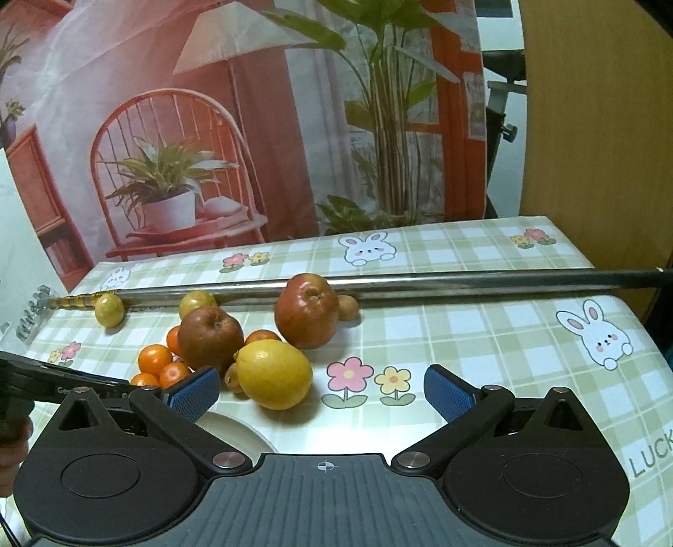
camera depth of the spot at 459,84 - 0.502 metres
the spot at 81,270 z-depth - 0.782 metres
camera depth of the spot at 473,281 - 0.323 metres
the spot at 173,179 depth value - 0.632 metres
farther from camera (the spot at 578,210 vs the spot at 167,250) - The spot at 167,250
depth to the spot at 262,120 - 0.561 metres
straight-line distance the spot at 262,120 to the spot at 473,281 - 0.507 metres
